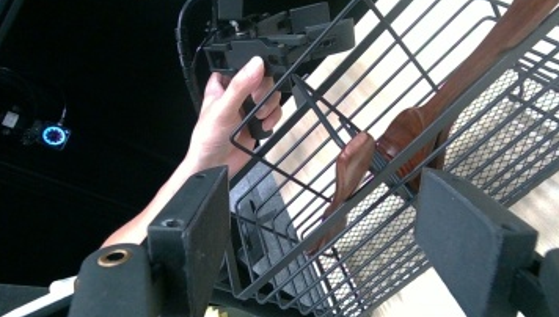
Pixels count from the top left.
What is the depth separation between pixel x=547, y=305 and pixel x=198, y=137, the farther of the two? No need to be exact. 27 cm
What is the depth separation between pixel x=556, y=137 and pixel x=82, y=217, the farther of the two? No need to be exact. 86 cm
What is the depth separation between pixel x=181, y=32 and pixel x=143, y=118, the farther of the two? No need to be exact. 78 cm
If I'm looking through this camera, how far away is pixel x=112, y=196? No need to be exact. 113 cm
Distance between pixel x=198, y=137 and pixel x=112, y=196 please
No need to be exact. 94 cm
